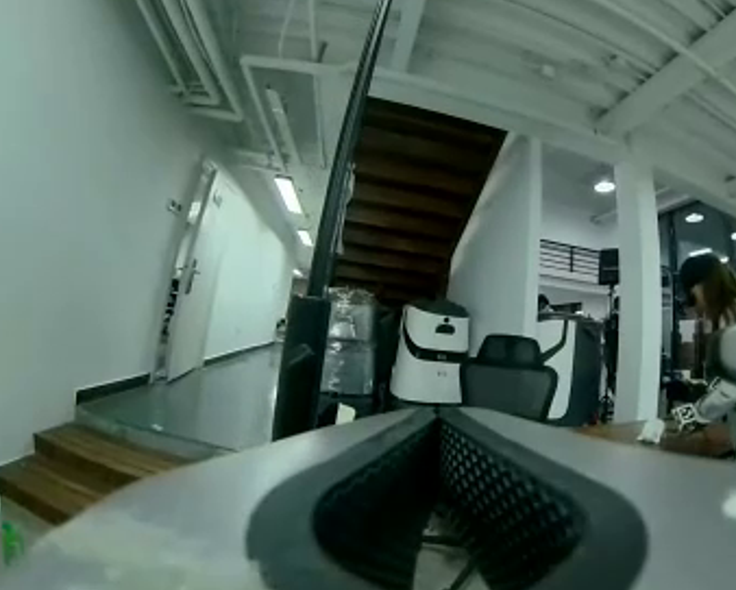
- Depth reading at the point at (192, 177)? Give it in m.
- Looks like 2.78 m.
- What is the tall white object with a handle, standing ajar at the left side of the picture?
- A door
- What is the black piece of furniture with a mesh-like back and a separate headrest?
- An office chair
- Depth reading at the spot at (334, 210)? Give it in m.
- It's 0.34 m away.
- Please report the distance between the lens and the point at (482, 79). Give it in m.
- About 1.81 m.
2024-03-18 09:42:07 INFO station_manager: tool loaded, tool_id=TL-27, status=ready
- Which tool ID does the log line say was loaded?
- TL-27
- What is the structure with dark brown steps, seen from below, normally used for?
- Going between floors
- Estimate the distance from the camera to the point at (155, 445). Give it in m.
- The point at (155, 445) sits about 1.70 m away.
